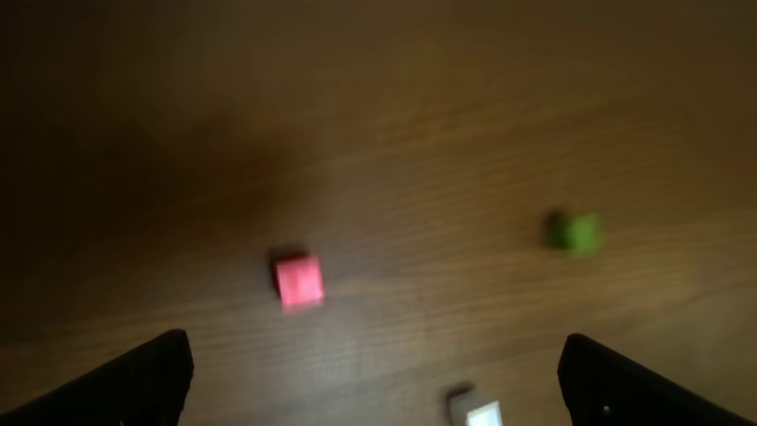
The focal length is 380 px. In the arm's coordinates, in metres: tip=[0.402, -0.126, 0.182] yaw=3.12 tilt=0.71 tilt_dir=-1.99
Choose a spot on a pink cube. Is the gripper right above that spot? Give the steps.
Pink cube: at (299, 281)
Spot straight below the gripper: (292, 307)
Offset right in the image ≈ 0.003 m
Offset up in the image ≈ 0.018 m
Image right, in the arm's axes = (cos(yaw), sin(yaw)) = (cos(3.12), sin(3.12)) = (-1.000, 0.022)
Image up, in the arm's axes = (-sin(yaw), cos(yaw)) = (-0.022, -1.000)
Move = offset right · image right + offset up · image up = 0.003 · (-1.000, 0.022) + 0.018 · (-0.022, -1.000) = (-0.003, -0.018) m
Goal = tip + move = (0.402, -0.126) + (-0.003, -0.018) = (0.399, -0.144) m
Distance to move = √((-0.003)² + (-0.018)²) = 0.018 m
Lined up (within 0.02 m)? 0.018 < 0.02, so yes
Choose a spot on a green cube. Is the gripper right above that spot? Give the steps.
Green cube: at (573, 231)
Spot straight below the gripper: (292, 307)
Offset right in the image ≈ 0.240 m
Offset up in the image ≈ 0.069 m
Image right, in the arm's axes = (cos(yaw), sin(yaw)) = (cos(3.12), sin(3.12)) = (-1.000, 0.022)
Image up, in the arm's axes = (-sin(yaw), cos(yaw)) = (-0.022, -1.000)
Move = offset right · image right + offset up · image up = 0.240 · (-1.000, 0.022) + 0.069 · (-0.022, -1.000) = (-0.242, -0.064) m
Goal = tip + move = (0.402, -0.126) + (-0.242, -0.064) = (0.160, -0.190) m
Distance to move = √((-0.242)² + (-0.064)²) = 0.250 m
Lined up (within 0.02 m)? 0.250 ≥ 0.02, so no
